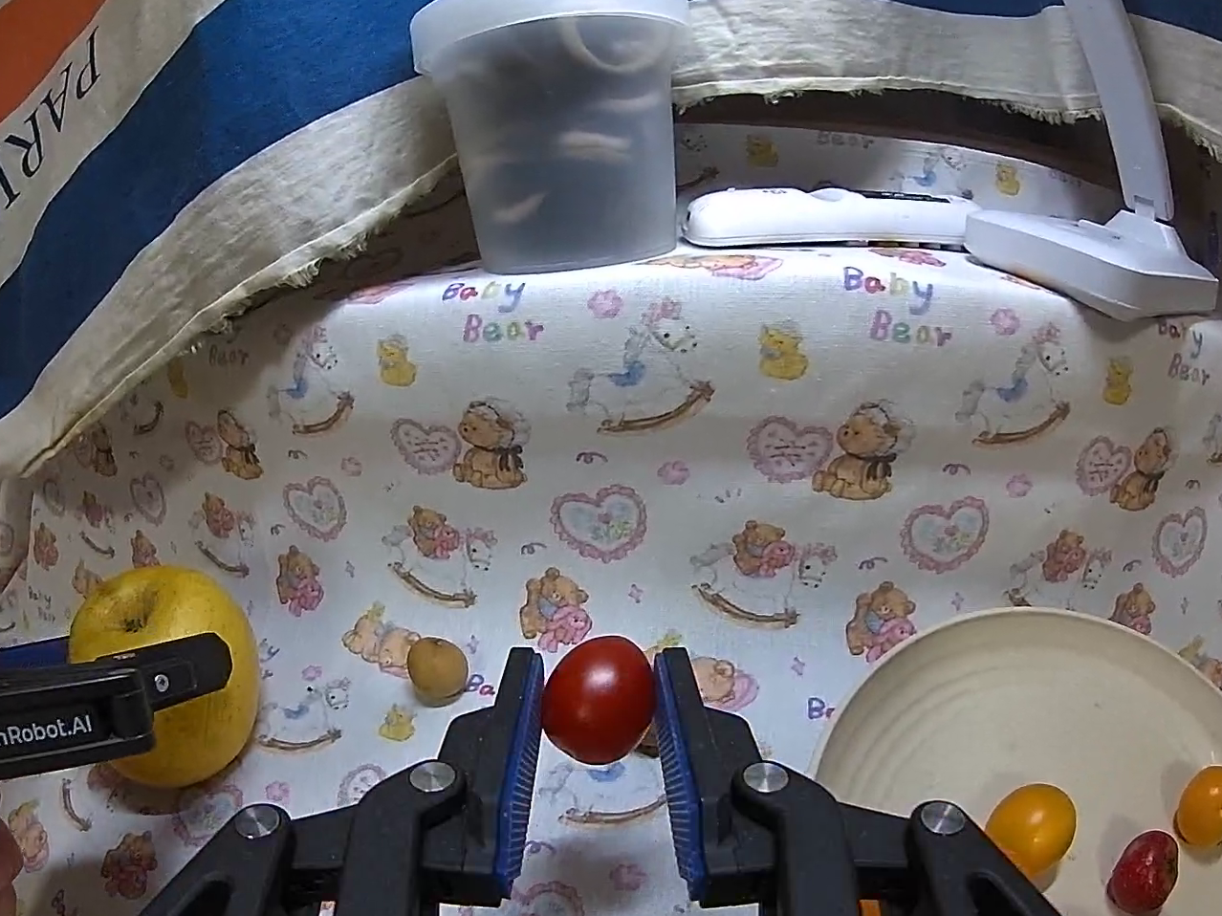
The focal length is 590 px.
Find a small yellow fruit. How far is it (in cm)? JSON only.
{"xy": [435, 664], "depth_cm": 21.4}
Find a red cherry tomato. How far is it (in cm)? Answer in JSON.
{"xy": [600, 698], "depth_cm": 11.1}
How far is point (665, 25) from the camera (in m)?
0.148
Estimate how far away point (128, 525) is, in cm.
28.0
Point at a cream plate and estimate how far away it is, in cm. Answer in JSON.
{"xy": [992, 703], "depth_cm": 17.4}
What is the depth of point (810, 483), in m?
0.197
